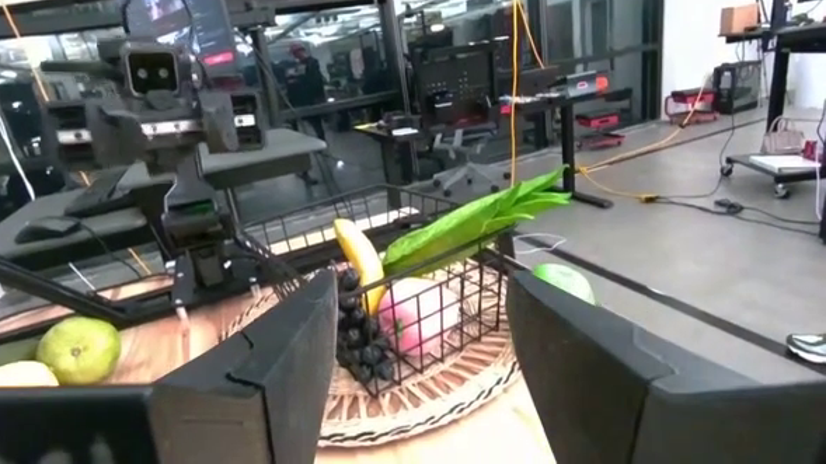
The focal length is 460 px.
required lateral move for the basket at <448, 309> = Right
the basket at <448, 309> forward distance from tips along the gripper's axis = 28.4 cm
